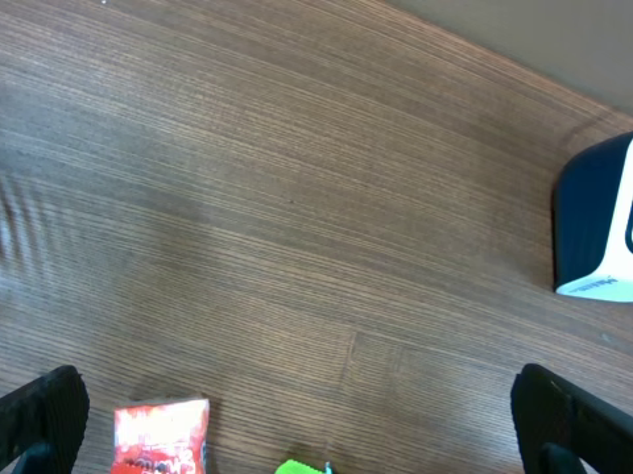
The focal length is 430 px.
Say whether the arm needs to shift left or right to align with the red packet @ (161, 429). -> left
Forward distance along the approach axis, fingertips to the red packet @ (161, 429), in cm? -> roughly 9.4 centimetres
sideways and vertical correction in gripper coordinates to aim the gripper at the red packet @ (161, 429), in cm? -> left by 7.7 centimetres; down by 12.8 centimetres
